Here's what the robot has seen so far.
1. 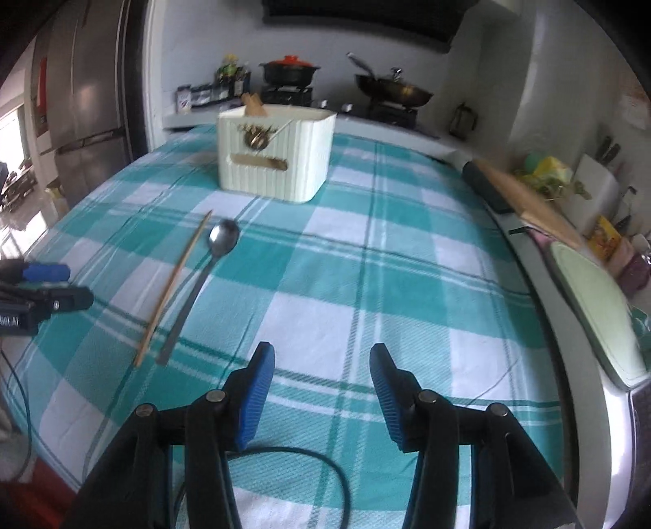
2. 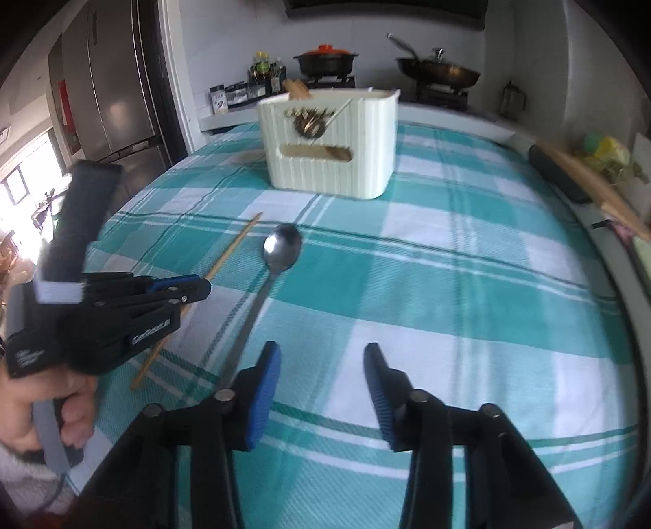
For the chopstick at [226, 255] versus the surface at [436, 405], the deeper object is the chopstick at [226, 255].
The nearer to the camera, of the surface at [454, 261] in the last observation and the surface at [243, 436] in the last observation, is the surface at [243, 436] in the last observation.
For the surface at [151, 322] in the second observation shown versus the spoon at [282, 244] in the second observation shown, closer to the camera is the surface at [151, 322] in the second observation shown.
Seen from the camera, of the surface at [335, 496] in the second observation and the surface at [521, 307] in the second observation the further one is the surface at [521, 307] in the second observation.
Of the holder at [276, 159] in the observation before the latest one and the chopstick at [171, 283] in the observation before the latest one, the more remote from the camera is the holder.
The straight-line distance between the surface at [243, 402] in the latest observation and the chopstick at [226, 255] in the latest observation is 192 mm.
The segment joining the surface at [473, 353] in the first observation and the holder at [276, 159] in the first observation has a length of 338 mm.
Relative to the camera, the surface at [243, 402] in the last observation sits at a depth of 76 mm.
